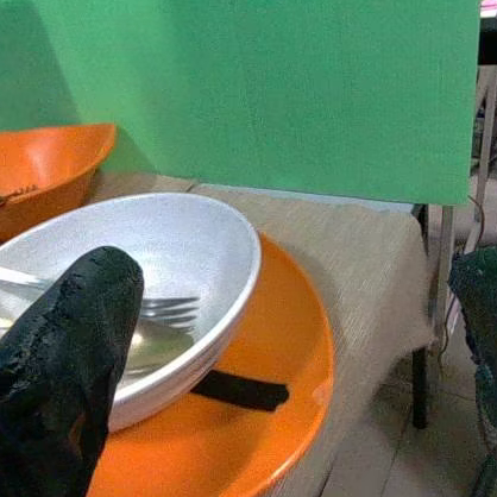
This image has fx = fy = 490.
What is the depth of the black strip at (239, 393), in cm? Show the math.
True size ≈ 1.5 cm
Endpoints: (237, 407), (243, 377)
Size in pixels = √((243 − 237)² + (407 − 377)²) = 31 px
Depth = focal length × true size / size in pixels = 490 × 1.5 / 31 = 23.7 cm
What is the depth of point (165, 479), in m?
0.209
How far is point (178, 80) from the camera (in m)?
0.416
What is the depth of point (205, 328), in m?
0.262
